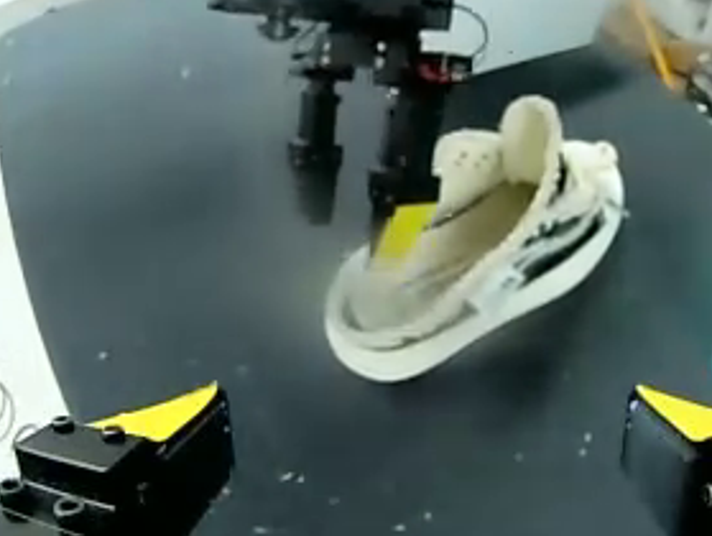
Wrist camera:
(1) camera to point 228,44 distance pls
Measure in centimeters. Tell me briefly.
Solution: The distance from the camera to point 228,44 is 53.2 cm.
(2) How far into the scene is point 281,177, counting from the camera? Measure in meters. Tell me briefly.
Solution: Along the camera's viewing axis, point 281,177 is 0.431 m out.
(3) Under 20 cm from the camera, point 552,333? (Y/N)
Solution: N
